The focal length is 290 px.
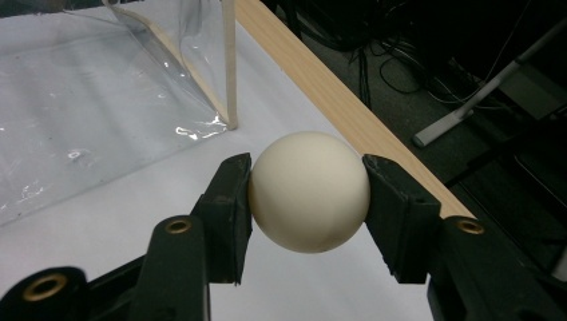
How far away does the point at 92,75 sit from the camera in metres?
0.338

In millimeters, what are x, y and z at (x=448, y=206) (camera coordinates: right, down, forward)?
(220, 62, 384)

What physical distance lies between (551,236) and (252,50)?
4.890 feet

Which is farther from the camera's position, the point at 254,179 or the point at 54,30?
the point at 54,30

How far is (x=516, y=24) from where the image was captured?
1.258 m

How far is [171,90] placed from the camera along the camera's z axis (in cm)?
35.5

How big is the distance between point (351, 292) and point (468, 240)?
238mm

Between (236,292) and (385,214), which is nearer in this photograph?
(385,214)

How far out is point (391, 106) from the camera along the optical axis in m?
1.426

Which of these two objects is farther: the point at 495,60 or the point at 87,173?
the point at 495,60

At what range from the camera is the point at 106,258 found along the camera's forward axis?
241mm

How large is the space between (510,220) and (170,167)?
4.699 ft

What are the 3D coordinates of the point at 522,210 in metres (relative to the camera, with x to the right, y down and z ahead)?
(1.042, 0.221, 1.256)

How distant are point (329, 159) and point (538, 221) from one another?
5.281 ft

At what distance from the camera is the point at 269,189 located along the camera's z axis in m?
0.084

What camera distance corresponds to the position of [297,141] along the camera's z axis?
3.55 inches

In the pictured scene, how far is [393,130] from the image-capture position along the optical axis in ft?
4.417
